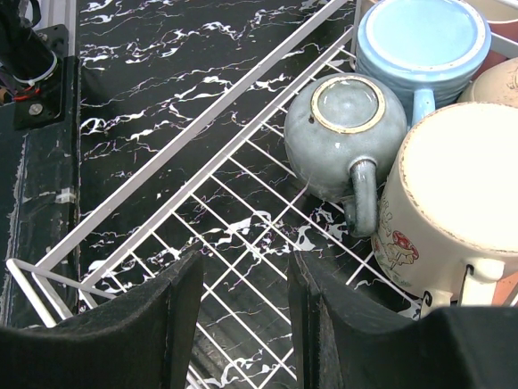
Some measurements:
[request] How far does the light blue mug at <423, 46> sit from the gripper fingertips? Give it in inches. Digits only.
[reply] 9.2
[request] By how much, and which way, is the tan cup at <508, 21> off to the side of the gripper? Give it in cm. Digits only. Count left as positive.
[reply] -22.7
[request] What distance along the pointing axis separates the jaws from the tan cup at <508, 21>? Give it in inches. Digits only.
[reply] 9.5
